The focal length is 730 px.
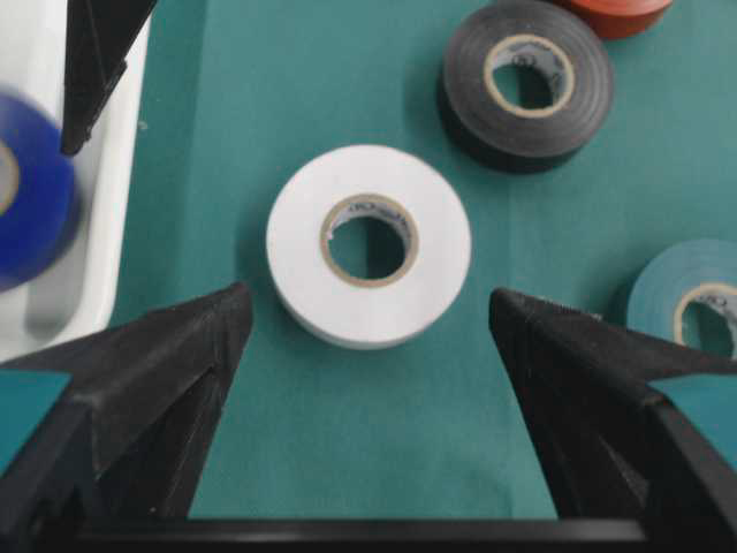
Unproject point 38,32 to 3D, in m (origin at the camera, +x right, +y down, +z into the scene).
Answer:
(-0.123, -0.092, 0.281)

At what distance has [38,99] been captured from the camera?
28.9cm

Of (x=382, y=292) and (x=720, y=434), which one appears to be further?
(x=382, y=292)

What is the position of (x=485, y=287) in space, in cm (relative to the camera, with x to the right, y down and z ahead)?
(5.0, 0.6, 28.6)

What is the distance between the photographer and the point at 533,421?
0.144m

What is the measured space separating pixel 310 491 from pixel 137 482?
14.1cm

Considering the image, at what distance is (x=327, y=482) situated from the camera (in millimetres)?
262

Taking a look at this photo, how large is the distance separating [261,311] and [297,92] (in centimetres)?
9.2

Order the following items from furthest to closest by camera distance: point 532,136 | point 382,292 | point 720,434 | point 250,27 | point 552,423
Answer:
point 250,27 → point 532,136 → point 382,292 → point 552,423 → point 720,434

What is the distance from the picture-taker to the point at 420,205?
273 mm

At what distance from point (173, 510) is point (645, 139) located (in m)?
0.258

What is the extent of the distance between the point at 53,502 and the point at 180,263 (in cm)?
19.5

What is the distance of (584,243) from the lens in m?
0.294

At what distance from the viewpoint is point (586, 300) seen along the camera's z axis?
28.8cm

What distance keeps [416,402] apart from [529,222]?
0.282 ft

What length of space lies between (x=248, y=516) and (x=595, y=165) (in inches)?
7.67

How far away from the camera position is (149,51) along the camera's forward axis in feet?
0.982

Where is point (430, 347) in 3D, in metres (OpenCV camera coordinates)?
(0.028, 0.029, 0.278)

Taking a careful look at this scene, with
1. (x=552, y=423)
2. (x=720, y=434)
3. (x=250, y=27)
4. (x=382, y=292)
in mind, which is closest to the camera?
(x=720, y=434)

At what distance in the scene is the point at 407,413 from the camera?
27.1 centimetres

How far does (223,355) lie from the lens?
148 mm

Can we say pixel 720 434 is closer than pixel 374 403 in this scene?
Yes

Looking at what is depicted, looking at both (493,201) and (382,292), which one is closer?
(382,292)
